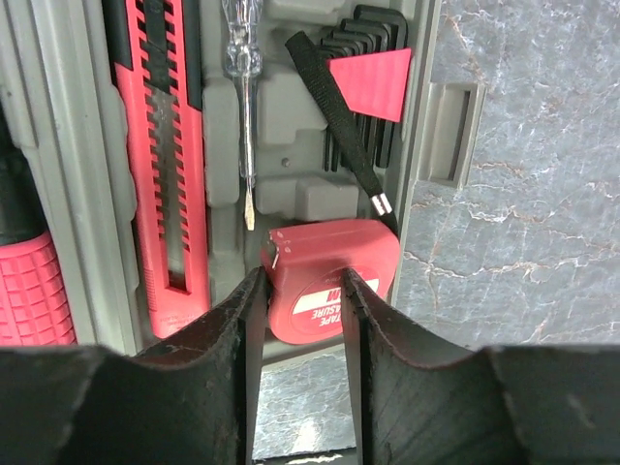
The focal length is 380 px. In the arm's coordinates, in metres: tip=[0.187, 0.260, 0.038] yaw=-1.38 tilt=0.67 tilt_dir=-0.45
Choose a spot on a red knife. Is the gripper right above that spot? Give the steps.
Red knife: pixel (160, 145)
Where the gripper would land: (302, 278)
Gap right in the image: about -0.045 m
Gap up in the image: about 0.053 m
Image right, in the arm's axes = (cos(yaw), sin(yaw)) = (cos(-1.38), sin(-1.38)) = (0.190, -0.982)
Image up, in the arm's axes = (-sin(yaw), cos(yaw)) = (0.982, 0.190)
Move = gap right * image right + gap up * image up = -0.045 * (0.190, -0.982) + 0.053 * (0.982, 0.190) = (0.043, 0.054) m
Goal = tip + move = (0.187, 0.260) + (0.043, 0.054) = (0.230, 0.314) m
Distance to move = sqrt(0.043^2 + 0.054^2) = 0.069 m
Lined up (within 0.02 m)? 0.069 >= 0.02, so no
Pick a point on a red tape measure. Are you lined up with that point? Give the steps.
Red tape measure: pixel (329, 252)
Where the gripper would land: (302, 278)
Gap right in the image: about 0.008 m
Gap up in the image: about 0.013 m
Image right, in the arm's axes = (cos(yaw), sin(yaw)) = (cos(-1.38), sin(-1.38)) = (0.190, -0.982)
Image up, in the arm's axes = (-sin(yaw), cos(yaw)) = (0.982, 0.190)
Move = gap right * image right + gap up * image up = 0.008 * (0.190, -0.982) + 0.013 * (0.982, 0.190) = (0.014, -0.005) m
Goal = tip + move = (0.187, 0.260) + (0.014, -0.005) = (0.201, 0.255) m
Distance to move = sqrt(0.014^2 + (-0.005)^2) = 0.015 m
Lined up (within 0.02 m)? 0.015 < 0.02, so yes
